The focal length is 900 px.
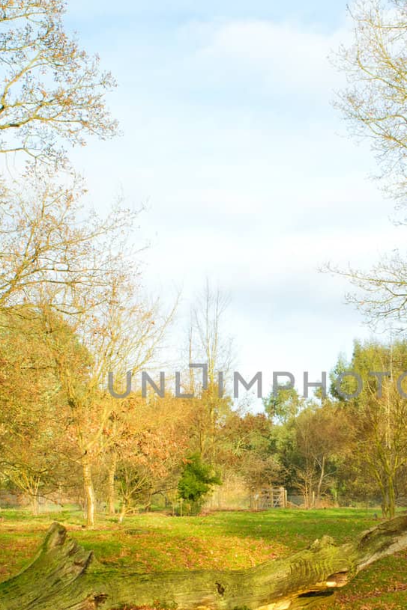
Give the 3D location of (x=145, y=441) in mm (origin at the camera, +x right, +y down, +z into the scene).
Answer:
(-1937, 4568, 29810)

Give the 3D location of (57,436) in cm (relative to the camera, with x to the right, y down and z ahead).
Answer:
(-438, 399, 2721)

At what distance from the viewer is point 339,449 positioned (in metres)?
49.1

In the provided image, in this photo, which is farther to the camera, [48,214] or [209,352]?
[209,352]

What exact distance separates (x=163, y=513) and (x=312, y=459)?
55.0 feet

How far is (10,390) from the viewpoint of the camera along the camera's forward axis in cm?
1512

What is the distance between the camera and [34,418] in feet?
52.1

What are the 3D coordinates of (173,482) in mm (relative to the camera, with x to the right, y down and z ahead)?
(-1361, 8047, 40369)

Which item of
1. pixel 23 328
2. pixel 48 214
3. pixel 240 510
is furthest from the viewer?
pixel 240 510

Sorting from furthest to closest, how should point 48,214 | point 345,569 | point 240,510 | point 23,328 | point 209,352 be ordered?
point 209,352
point 240,510
point 48,214
point 23,328
point 345,569

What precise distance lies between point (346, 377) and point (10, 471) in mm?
23873

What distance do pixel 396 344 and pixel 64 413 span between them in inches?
514

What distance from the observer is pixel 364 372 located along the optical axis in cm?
3478

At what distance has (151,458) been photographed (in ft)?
101

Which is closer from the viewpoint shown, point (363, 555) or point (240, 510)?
point (363, 555)

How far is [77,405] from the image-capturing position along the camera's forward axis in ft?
88.0

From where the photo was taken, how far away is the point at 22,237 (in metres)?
17.3

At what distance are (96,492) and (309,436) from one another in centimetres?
1666

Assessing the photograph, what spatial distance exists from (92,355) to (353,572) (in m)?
15.9

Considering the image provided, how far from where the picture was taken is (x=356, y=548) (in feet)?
48.5

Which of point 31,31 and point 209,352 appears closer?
point 31,31

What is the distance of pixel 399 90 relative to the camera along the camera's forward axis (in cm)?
2088

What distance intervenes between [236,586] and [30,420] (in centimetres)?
522
